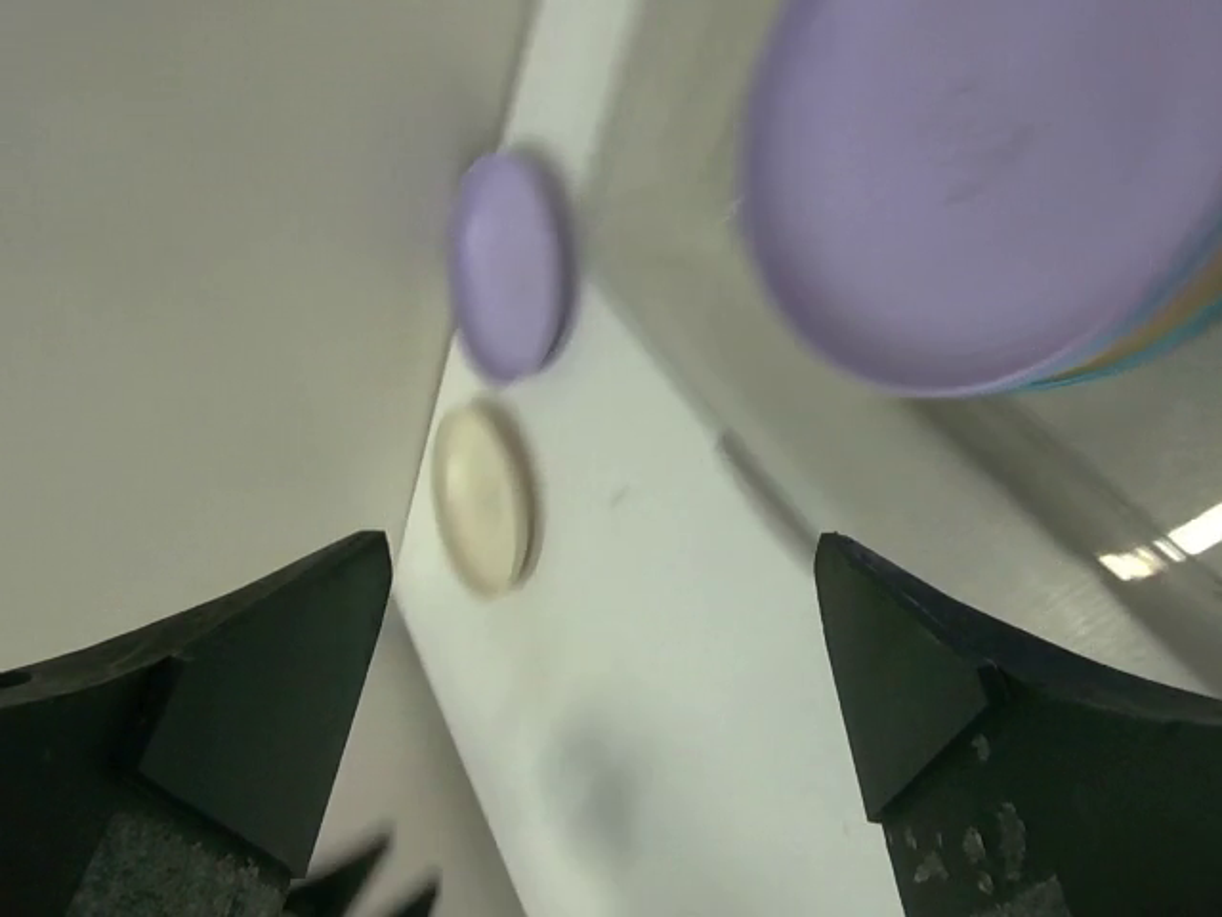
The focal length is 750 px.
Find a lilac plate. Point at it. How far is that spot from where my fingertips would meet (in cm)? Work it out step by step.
Where the fingertips would meet: at (598, 549), depth ≈ 14.9 cm
Lilac plate: at (506, 228), depth ≈ 66.9 cm
Ahead = object depth - fingertip depth = 66.9 - 14.9 = 52.0 cm
Right of the fingertips ≈ -10.2 cm
Down from the fingertips ≈ -22.0 cm
Distance = √(ahead² + right² + down²) = √(52.0² + (-10.2)² + (-22.0)²) = 57.4 cm
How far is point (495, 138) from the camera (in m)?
0.676
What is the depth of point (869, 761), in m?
0.116
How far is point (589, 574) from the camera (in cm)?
63.3
